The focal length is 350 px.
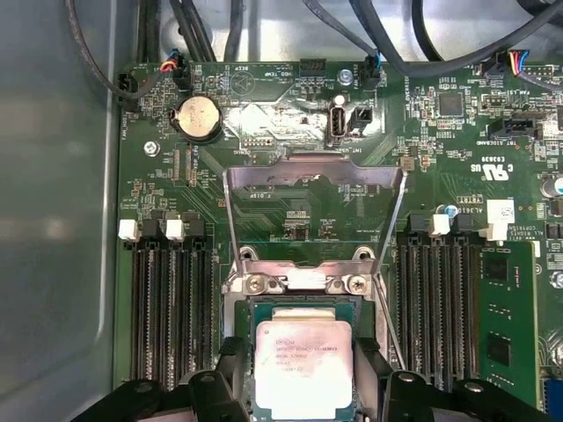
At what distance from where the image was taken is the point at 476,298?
15.6 centimetres

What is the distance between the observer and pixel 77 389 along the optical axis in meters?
0.14

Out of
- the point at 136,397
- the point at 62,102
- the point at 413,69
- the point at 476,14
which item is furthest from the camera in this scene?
the point at 476,14

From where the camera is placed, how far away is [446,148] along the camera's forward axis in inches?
6.64

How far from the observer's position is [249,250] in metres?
0.17

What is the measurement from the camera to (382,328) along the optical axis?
0.528 feet

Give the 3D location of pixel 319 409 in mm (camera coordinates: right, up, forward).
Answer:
(18, -87, 156)

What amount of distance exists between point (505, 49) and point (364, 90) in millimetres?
66

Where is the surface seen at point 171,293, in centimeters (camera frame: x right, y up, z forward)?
(-5.0, -3.6, 16.2)

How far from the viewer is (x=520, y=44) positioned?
7.26 inches

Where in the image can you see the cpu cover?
(315, 169)

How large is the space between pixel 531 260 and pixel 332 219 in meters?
0.08

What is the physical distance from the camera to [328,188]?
16.8 centimetres

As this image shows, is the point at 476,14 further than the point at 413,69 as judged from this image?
Yes

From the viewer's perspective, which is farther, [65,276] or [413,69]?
[413,69]

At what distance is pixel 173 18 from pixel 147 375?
185 millimetres

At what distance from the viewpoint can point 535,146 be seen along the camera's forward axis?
168 millimetres

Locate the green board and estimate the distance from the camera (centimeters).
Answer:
(158, 175), 16.9 centimeters

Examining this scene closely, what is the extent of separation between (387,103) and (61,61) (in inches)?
5.55
